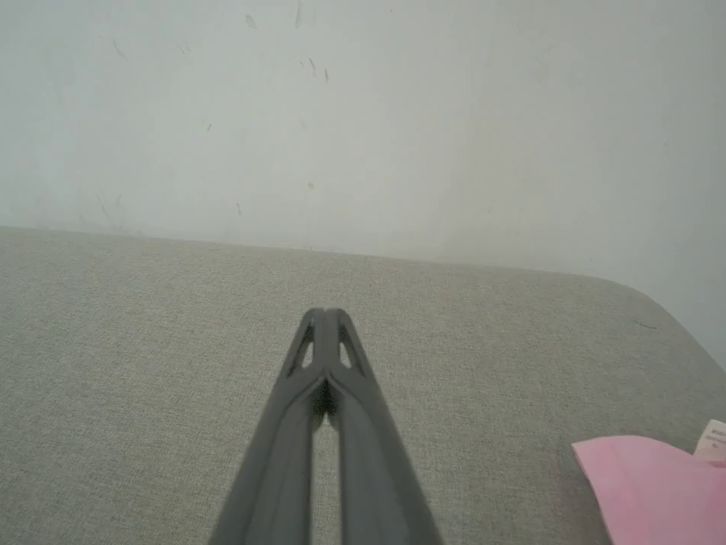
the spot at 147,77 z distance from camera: 50.2 centimetres
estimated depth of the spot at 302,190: 57.4 centimetres
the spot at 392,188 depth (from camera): 55.9 centimetres
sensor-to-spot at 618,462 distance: 21.6 centimetres
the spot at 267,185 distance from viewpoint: 57.5 centimetres
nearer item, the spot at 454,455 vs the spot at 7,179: The spot at 454,455
